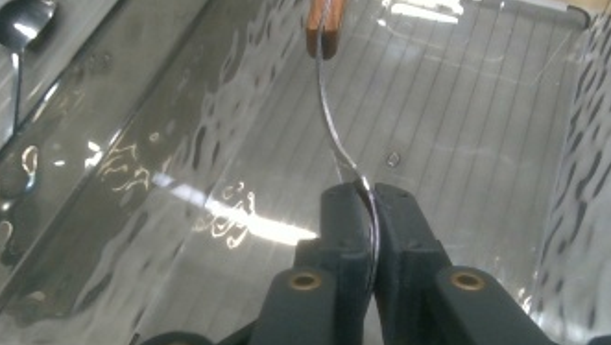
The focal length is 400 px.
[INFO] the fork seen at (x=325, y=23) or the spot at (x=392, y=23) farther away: the spot at (x=392, y=23)
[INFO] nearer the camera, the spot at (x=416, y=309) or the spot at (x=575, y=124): the spot at (x=416, y=309)
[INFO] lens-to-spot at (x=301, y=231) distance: 18.4cm
